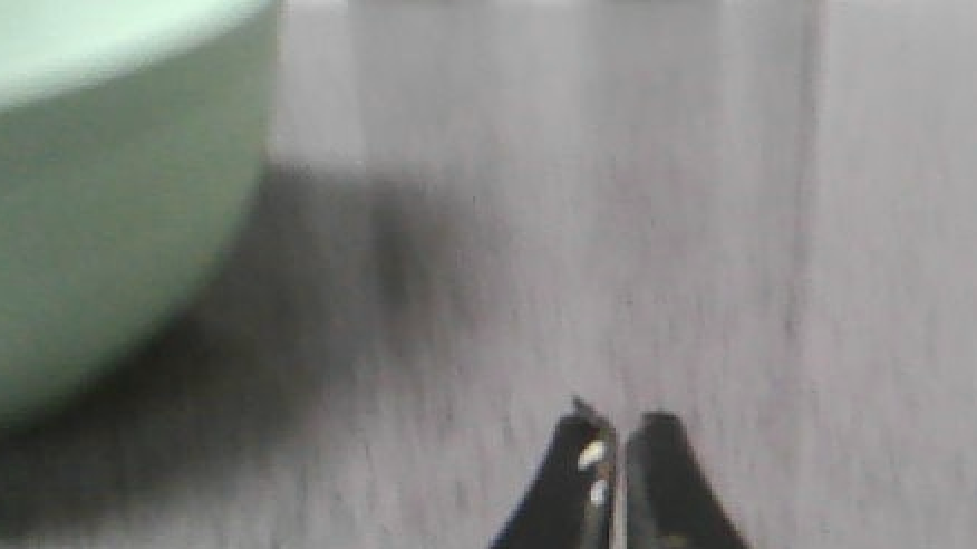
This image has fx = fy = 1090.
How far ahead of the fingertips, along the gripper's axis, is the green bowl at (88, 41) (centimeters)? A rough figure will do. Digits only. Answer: 26
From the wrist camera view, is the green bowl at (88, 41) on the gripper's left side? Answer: Yes.
